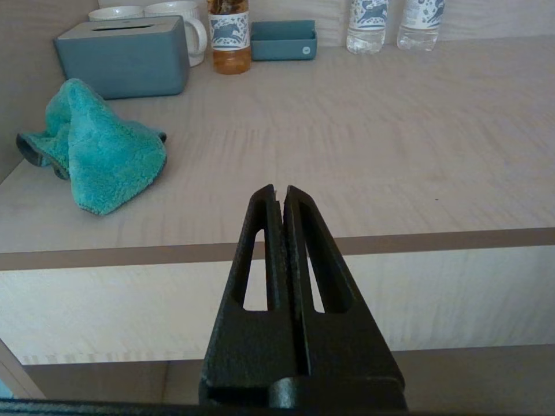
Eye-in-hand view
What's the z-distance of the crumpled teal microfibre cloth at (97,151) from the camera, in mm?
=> approximately 337mm
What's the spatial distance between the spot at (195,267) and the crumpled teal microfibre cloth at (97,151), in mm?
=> approximately 144mm
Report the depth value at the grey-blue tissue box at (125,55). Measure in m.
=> approximately 0.488m
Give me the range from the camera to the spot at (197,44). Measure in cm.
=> approximately 60.2cm
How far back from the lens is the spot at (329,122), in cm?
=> approximately 46.3cm
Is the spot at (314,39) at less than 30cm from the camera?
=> no
